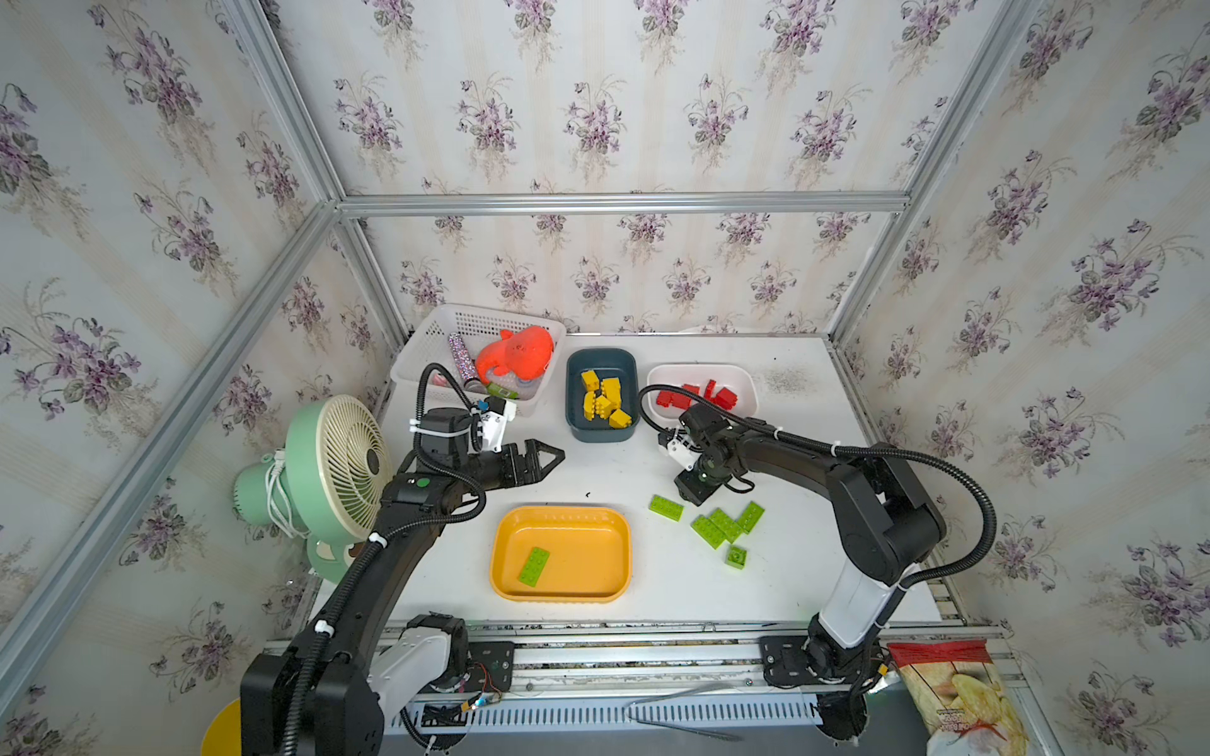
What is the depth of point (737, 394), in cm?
109.7
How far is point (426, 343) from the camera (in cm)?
111.1
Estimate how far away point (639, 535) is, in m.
0.897
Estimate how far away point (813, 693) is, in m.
0.731
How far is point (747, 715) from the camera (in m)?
0.708
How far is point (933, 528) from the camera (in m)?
0.499
